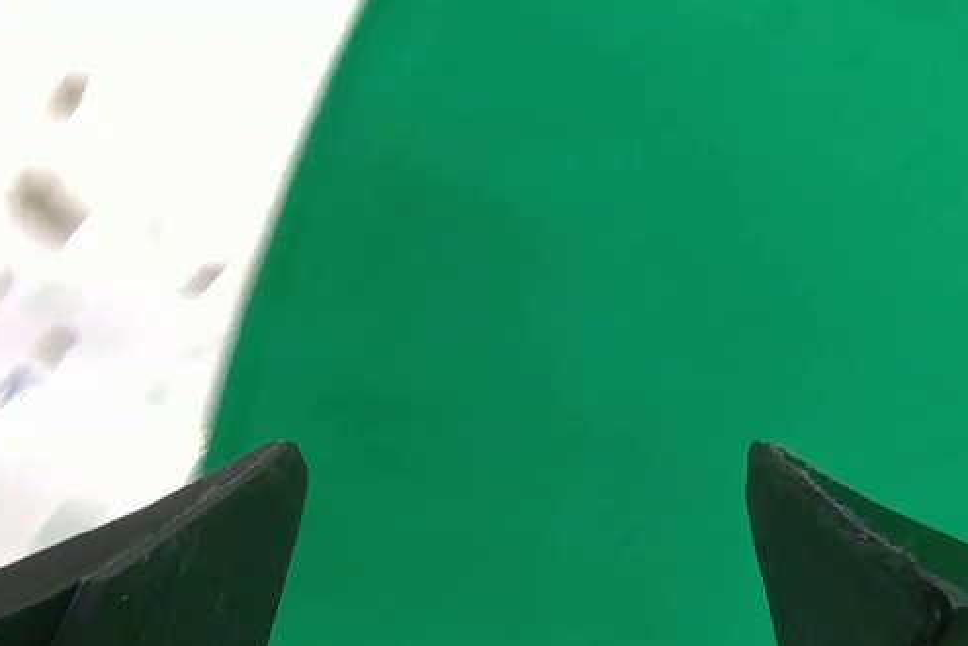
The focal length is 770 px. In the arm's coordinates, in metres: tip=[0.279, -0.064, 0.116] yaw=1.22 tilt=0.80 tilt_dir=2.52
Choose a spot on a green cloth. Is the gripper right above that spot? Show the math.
Green cloth: at (704, 155)
Spot straight below the gripper: (449, 382)
Offset right in the image ≈ 0.089 m
Offset up in the image ≈ 0.077 m
Image right, in the arm's axes = (cos(yaw), sin(yaw)) = (cos(1.22), sin(1.22)) = (0.344, 0.939)
Image up, in the arm's axes = (-sin(yaw), cos(yaw)) = (-0.939, 0.344)
Move = offset right × image right + offset up × image up = 0.089 × (0.344, 0.939) + 0.077 × (-0.939, 0.344) = (-0.042, 0.110) m
New position = tip + move = (0.279, -0.064) + (-0.042, 0.110) = (0.237, 0.046) m
Length of the move = √((-0.042)² + 0.110²) = 0.118 m
Lined up (within 0.02 m)? 0.118 ≥ 0.02, so no
